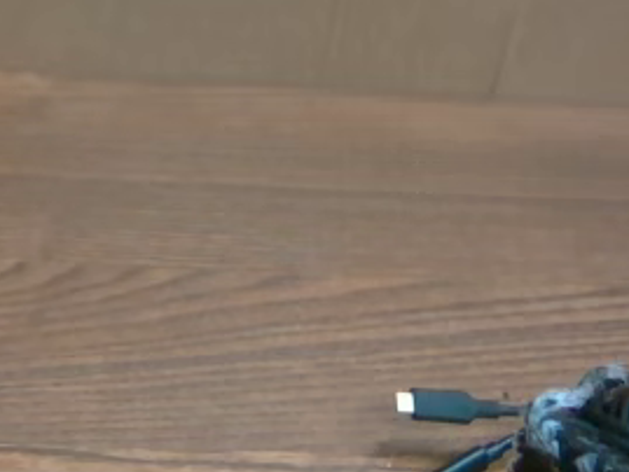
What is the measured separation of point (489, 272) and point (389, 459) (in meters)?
0.162

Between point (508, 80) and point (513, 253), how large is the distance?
0.788 ft

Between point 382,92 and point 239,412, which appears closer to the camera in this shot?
point 239,412

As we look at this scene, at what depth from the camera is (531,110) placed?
662mm

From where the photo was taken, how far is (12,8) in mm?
542

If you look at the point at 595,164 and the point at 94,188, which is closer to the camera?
the point at 94,188

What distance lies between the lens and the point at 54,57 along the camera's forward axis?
0.570m

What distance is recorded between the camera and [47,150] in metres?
0.482

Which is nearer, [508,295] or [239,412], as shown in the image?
[239,412]

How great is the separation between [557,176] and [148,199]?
289 millimetres

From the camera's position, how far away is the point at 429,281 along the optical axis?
1.427 ft

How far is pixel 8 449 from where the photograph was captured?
11.25 inches

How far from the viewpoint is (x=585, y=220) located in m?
0.523

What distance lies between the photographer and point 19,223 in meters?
0.409

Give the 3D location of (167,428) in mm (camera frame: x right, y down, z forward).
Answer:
(-61, 79, 313)

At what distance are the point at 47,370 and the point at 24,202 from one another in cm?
14.1

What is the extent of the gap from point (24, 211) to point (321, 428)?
0.211 metres

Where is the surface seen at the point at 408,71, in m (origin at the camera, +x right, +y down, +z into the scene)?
(0.074, -0.135, 0.643)

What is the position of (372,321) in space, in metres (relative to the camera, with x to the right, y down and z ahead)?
(0.027, 0.042, 0.398)

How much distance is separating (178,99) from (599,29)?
0.345m

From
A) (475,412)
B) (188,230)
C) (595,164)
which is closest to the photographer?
(475,412)

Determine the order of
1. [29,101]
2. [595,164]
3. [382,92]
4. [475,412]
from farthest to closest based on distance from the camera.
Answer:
1. [382,92]
2. [595,164]
3. [29,101]
4. [475,412]

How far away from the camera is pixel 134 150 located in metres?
0.501
